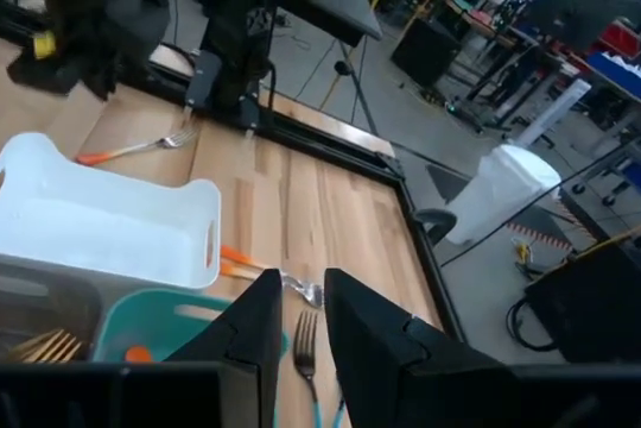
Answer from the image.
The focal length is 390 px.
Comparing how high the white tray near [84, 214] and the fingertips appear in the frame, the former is higher.
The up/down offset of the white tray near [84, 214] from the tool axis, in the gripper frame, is 0.09 m down.
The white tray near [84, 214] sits 0.37 m from the gripper's fingertips.
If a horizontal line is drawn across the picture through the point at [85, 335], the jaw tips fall above it.
